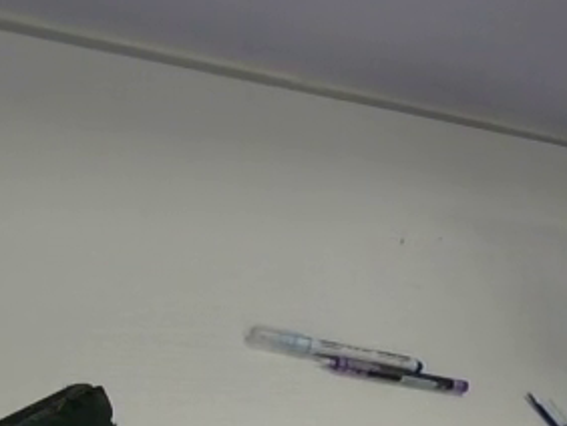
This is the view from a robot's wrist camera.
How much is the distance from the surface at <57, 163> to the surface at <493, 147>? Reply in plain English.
The distance is about 0.477 m.
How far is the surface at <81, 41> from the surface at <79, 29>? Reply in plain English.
Close to 0.026 m.
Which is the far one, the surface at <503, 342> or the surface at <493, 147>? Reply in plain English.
The surface at <493, 147> lies farther out.
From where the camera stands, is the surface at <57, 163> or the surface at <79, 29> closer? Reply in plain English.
The surface at <57, 163> is nearer the lens.
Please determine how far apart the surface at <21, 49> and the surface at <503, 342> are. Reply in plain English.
I'd say 0.463 m.
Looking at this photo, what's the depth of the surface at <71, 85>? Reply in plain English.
Roughly 0.671 m from the viewpoint.
